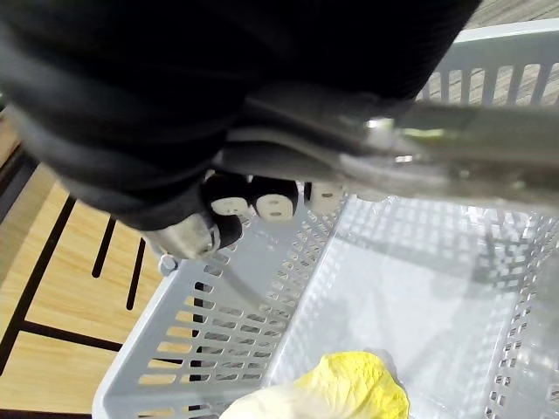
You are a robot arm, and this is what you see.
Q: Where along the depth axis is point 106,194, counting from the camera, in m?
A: about 0.069 m
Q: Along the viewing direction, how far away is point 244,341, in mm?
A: about 285 mm
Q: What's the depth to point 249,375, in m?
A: about 0.293 m
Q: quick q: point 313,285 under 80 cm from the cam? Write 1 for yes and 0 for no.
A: 1
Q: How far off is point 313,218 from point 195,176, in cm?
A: about 25.7 cm
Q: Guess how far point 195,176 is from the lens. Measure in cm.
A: about 7.7 cm
